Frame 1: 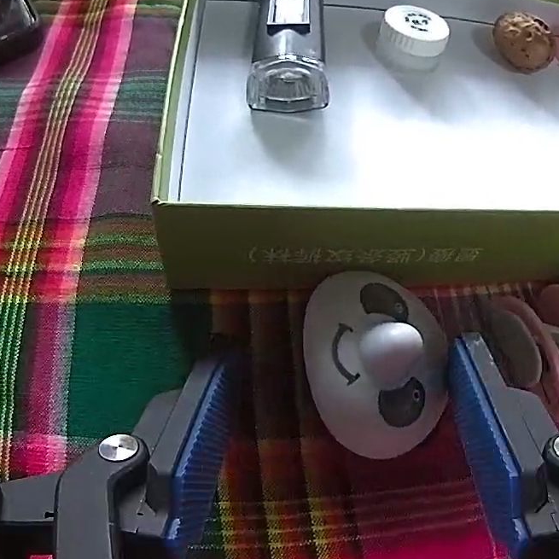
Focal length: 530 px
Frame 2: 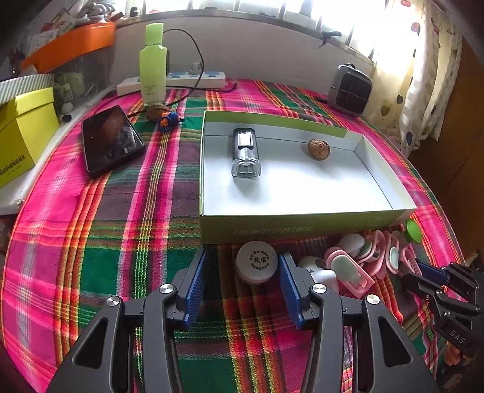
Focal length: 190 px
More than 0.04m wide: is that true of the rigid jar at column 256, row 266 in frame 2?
no

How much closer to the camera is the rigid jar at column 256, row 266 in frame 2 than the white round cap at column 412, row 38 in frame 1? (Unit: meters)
0.076m

